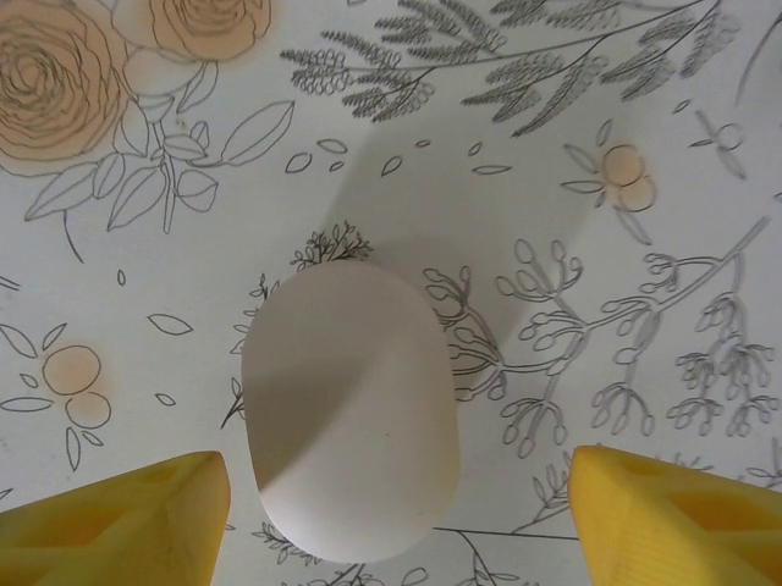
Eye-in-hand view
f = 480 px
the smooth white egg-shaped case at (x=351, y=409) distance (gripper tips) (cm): 1.7
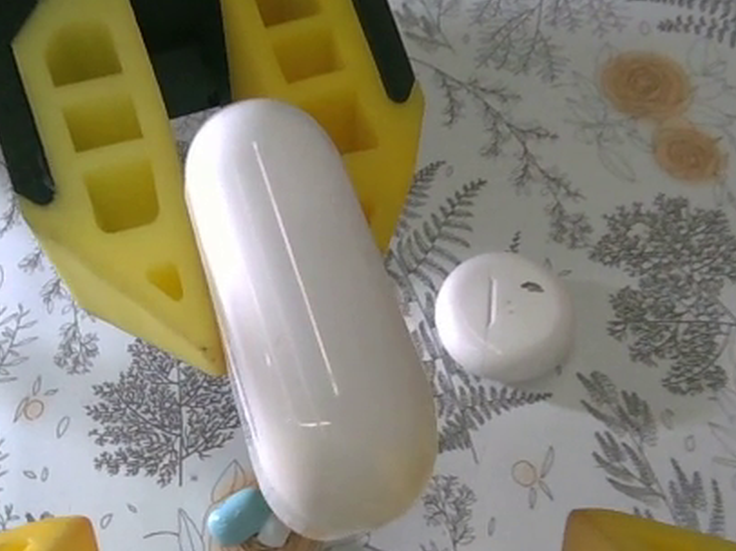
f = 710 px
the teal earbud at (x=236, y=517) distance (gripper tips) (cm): 14.4
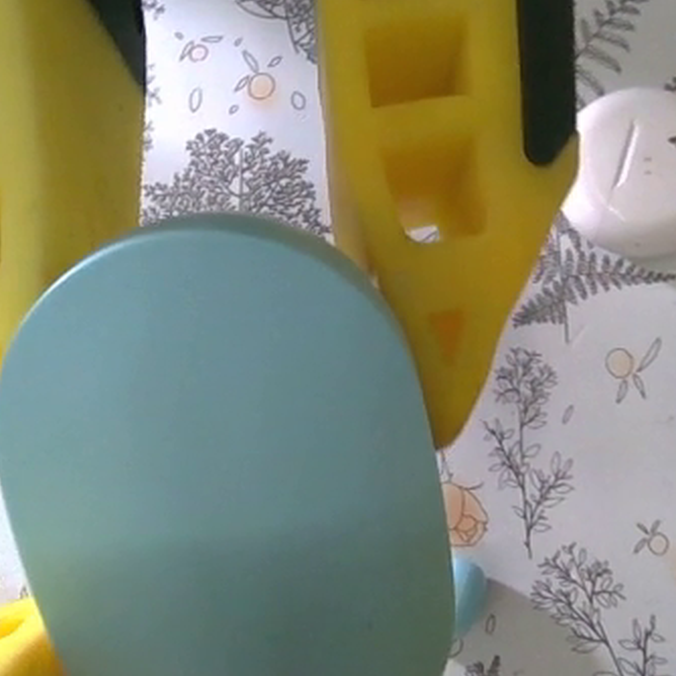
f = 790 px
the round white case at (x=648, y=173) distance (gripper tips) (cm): 16.3
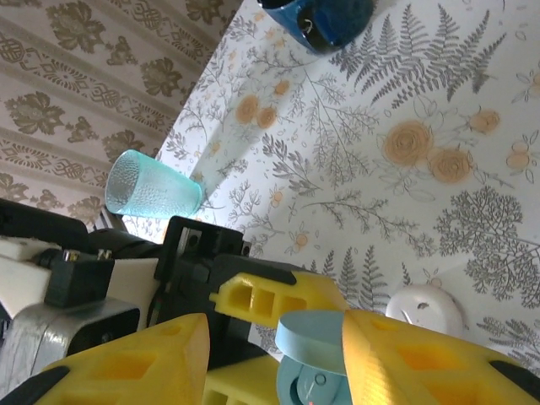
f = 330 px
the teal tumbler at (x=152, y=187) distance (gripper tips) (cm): 31.4
